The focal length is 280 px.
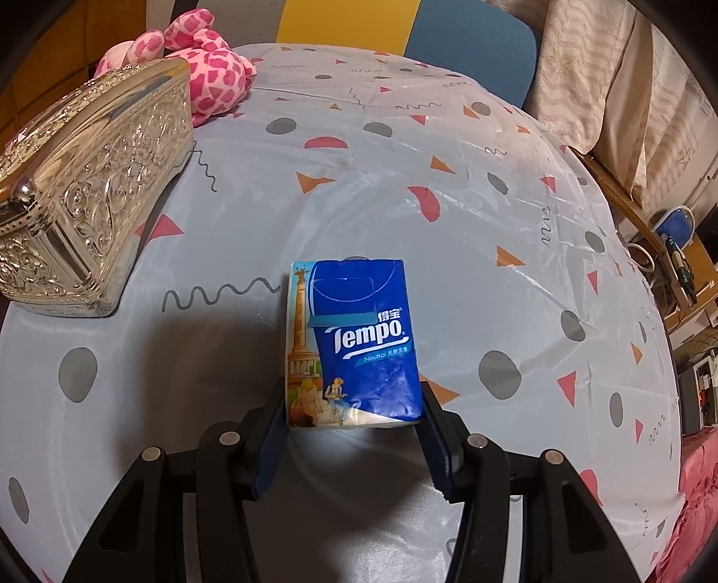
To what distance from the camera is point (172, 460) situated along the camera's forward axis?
0.215 ft

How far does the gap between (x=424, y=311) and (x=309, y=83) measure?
0.404 m

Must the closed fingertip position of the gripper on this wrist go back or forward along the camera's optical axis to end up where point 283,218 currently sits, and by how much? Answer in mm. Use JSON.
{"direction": "forward", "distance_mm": 30}

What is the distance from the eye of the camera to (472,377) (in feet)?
0.436

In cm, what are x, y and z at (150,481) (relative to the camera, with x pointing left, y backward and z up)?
(5.7, -5.1, -4.8)

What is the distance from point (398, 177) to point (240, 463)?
21.6 cm

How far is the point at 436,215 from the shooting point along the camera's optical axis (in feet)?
0.617

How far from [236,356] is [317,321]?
1.68 inches

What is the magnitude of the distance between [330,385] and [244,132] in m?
0.239

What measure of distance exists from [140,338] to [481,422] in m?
0.177

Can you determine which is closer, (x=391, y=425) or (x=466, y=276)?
(x=391, y=425)

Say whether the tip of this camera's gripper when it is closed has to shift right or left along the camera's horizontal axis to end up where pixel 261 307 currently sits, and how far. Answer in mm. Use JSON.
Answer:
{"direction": "left", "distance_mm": 46}

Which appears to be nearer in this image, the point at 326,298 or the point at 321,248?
the point at 326,298

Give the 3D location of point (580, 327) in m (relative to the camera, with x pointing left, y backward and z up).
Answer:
(-0.187, -0.169, -0.012)

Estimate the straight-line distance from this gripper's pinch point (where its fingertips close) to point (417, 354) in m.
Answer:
0.035

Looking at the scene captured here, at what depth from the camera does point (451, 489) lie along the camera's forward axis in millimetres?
64

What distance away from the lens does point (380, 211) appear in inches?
7.00

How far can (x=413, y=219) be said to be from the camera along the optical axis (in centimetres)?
18.1

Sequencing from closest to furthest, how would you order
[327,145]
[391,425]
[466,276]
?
[391,425]
[466,276]
[327,145]

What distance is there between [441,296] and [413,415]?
8.1 cm

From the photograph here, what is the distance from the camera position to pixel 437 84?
12.19 inches

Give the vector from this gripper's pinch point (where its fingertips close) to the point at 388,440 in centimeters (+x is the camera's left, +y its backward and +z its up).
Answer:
(-1.5, 1.9, -1.9)

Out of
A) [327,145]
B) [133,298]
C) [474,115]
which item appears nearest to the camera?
[133,298]

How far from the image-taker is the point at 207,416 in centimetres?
10.0

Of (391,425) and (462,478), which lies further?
(391,425)

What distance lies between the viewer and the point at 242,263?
0.139 m

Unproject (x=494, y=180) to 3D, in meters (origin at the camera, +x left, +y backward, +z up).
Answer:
(-0.148, -0.237, 0.138)
